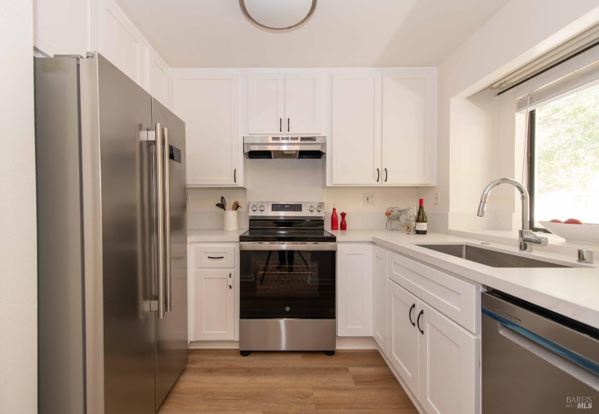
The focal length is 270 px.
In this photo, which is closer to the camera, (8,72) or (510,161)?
(8,72)

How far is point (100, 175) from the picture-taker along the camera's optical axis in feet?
3.16

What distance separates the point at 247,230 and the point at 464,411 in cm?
183

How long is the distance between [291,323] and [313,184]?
127 centimetres

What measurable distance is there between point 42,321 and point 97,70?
92cm

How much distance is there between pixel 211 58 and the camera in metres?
2.16

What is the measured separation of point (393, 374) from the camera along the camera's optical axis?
1814 mm

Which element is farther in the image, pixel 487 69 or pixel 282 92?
pixel 282 92

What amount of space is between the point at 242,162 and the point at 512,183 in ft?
6.14

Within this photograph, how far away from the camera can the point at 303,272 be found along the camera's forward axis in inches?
79.2

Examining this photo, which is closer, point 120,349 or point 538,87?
point 120,349

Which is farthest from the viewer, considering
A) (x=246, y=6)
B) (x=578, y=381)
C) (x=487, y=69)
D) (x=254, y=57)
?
(x=254, y=57)

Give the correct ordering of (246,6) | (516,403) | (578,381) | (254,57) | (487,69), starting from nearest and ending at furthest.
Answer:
(578,381) → (516,403) → (246,6) → (487,69) → (254,57)

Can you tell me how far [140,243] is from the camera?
123cm

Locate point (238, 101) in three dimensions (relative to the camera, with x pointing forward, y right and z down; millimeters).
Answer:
(2301, -523, -900)

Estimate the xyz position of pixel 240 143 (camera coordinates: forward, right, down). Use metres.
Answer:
(2.32, -0.51, -0.55)

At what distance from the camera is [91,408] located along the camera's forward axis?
96cm

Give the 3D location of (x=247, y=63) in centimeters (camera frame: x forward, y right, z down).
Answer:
(223, -43, -119)

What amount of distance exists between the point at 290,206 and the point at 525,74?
6.27 feet

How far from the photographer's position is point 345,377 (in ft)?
5.82

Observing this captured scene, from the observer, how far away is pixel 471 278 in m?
0.98

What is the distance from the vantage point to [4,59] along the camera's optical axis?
864mm

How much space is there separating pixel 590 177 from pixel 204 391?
2.54m
